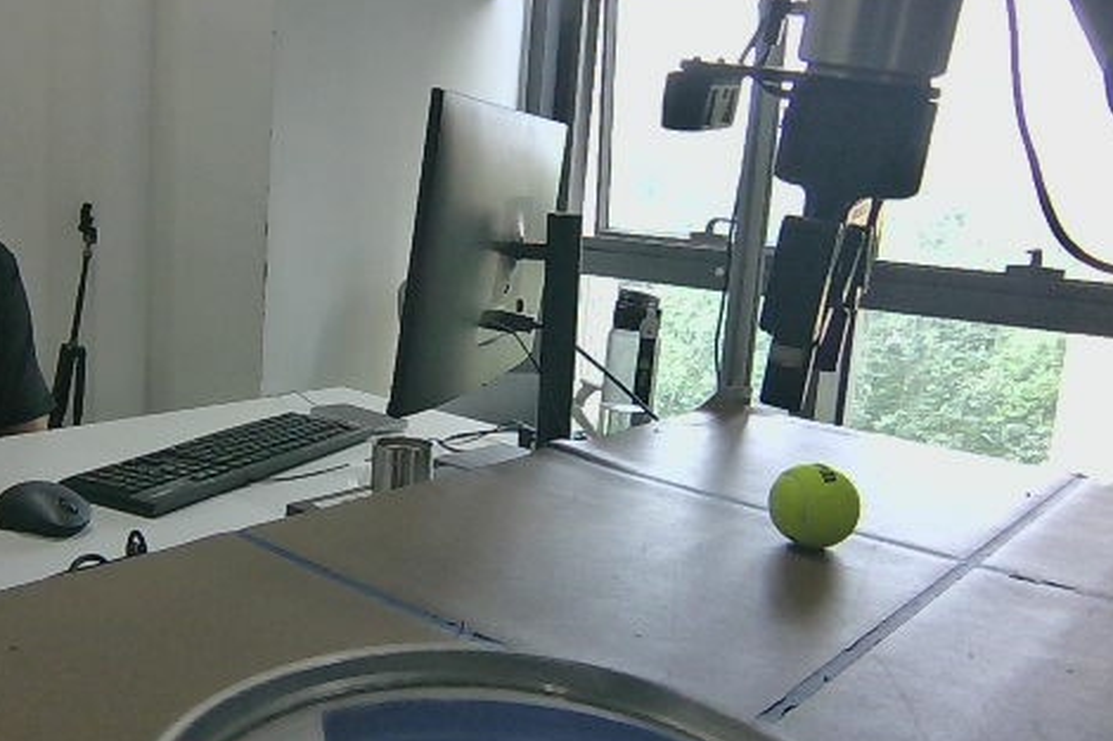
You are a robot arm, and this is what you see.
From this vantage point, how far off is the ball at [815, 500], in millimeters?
835 millimeters
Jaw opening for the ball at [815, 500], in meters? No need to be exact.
0.07 meters
